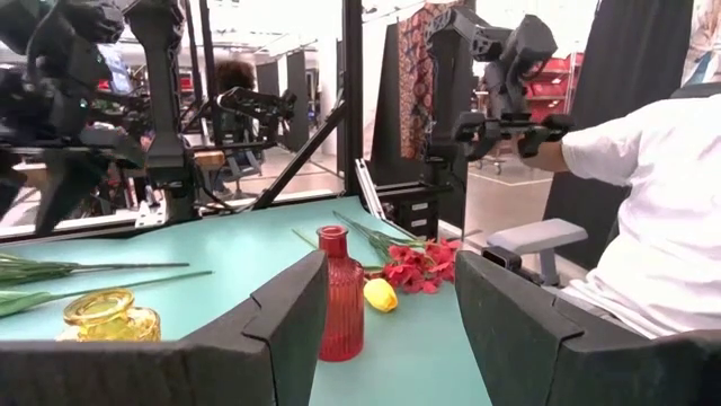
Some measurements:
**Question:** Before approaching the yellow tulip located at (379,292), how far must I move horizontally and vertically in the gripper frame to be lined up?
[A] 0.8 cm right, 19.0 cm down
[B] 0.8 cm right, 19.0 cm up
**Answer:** A

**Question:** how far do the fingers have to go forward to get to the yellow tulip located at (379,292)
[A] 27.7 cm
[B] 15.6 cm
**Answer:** A

